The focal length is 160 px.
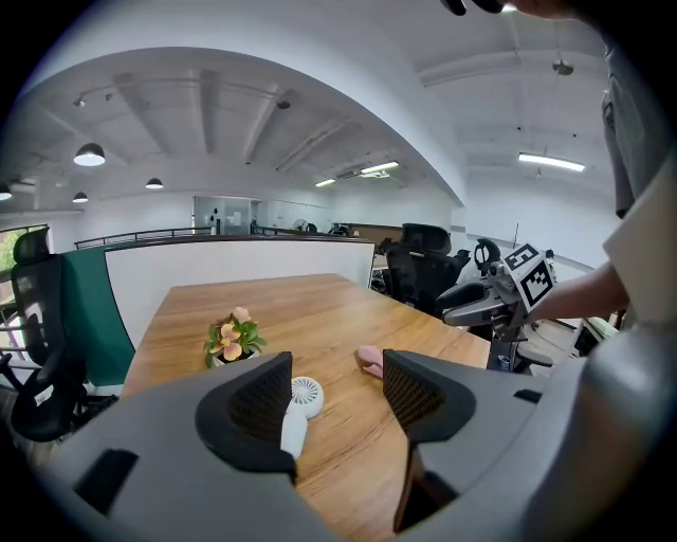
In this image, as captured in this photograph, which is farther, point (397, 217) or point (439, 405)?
point (397, 217)

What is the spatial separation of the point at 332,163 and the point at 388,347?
230.79 inches

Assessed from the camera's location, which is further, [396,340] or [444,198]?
[444,198]

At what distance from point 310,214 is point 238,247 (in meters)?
6.034

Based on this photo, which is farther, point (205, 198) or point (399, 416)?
point (205, 198)

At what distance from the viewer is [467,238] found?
337.2cm

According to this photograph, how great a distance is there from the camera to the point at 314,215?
6366mm

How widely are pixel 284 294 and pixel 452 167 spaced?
11.647ft

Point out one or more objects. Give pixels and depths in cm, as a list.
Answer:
- fan (304, 394): 23.0 cm

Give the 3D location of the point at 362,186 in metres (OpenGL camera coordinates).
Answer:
(0.899, 3.139, -5.274)

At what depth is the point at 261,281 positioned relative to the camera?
845mm

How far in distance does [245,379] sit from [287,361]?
3.3cm

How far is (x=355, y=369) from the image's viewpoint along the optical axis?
0.348 metres

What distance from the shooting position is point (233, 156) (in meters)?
4.106

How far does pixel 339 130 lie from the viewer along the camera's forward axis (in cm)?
296.5

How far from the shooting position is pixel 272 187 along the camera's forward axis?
5379 mm

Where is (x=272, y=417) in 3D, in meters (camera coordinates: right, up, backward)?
(-0.036, -0.080, -0.068)

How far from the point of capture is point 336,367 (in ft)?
1.144
